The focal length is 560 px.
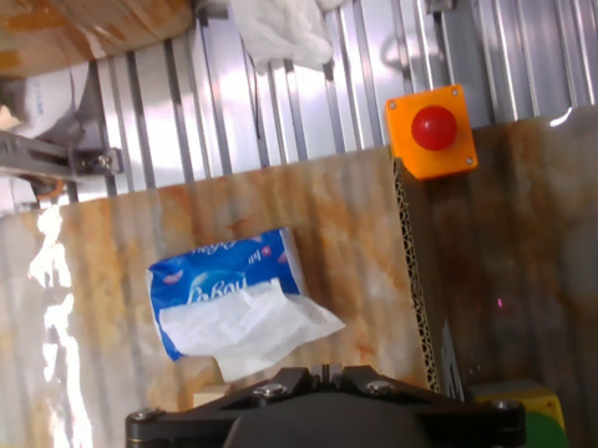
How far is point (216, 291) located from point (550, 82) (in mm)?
394

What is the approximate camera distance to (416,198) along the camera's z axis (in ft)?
1.316

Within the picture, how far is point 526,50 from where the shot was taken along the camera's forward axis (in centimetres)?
56.4

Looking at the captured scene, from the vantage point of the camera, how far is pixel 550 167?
1.829 ft

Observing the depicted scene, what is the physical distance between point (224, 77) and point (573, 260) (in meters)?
0.402

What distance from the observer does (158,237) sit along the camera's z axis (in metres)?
0.589

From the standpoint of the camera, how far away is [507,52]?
566 mm

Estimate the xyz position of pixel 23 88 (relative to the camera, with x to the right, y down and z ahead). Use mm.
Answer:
(-280, -138, 594)

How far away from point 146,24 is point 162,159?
13.2 centimetres

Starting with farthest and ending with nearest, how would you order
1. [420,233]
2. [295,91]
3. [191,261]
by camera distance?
[295,91] > [191,261] > [420,233]

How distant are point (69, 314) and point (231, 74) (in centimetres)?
29.7

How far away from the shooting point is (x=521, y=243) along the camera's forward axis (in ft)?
1.833

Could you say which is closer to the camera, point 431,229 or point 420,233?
point 420,233

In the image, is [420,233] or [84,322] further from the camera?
[84,322]

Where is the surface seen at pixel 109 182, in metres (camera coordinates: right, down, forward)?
(-0.195, -0.043, 0.595)

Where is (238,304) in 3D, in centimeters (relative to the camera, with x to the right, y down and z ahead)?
(-5.6, 7.4, 52.5)

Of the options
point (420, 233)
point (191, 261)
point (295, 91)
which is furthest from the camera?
point (295, 91)

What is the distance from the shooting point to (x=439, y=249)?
22.27 inches

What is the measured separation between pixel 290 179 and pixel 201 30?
7.12 inches

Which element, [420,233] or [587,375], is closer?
[420,233]

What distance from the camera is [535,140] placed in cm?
56.0

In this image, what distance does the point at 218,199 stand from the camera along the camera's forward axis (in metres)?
0.585

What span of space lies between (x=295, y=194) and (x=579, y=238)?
29.1 centimetres
